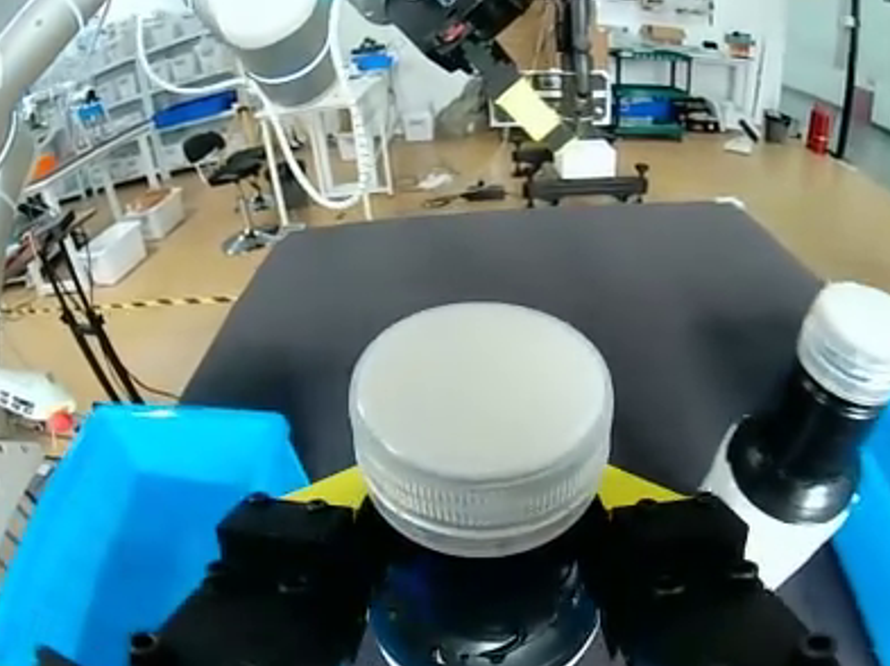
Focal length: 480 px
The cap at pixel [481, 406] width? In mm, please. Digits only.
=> 42
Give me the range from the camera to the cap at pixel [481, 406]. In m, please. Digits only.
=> 0.075
